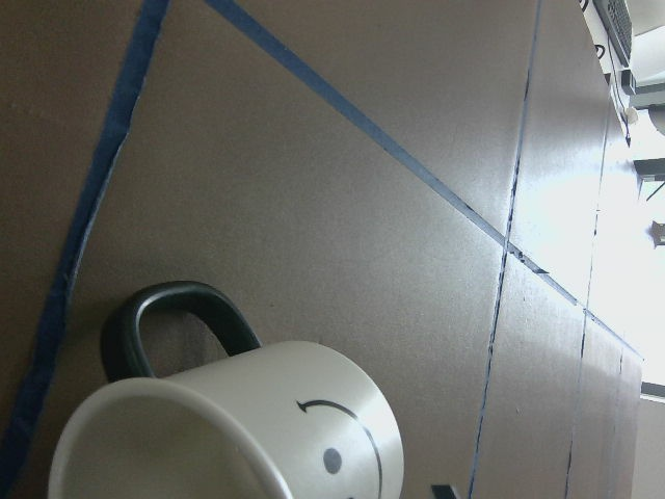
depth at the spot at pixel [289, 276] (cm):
25
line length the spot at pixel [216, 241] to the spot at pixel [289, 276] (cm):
5
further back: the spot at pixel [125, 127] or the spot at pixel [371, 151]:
spot at pixel [371, 151]
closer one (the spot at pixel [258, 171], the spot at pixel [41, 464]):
spot at pixel [41, 464]
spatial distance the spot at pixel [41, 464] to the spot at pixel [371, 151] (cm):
23
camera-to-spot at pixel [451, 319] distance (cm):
40
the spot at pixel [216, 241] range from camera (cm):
21
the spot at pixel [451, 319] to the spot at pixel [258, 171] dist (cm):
23
